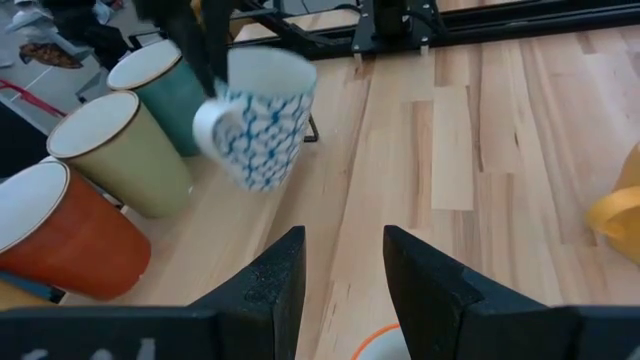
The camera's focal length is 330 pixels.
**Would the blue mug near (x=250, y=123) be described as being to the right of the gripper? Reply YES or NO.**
NO

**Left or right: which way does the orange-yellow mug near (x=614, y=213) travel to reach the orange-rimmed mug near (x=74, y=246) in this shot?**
left

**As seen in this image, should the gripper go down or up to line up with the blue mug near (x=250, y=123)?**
up

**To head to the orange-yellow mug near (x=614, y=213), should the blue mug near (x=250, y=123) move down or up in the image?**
down

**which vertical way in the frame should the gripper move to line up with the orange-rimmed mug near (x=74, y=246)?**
down

